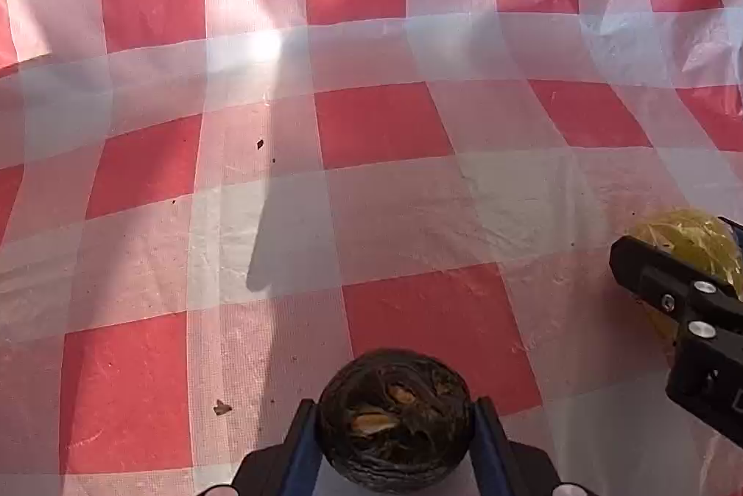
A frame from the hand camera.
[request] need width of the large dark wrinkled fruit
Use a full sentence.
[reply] For the large dark wrinkled fruit, the width is 39 mm.
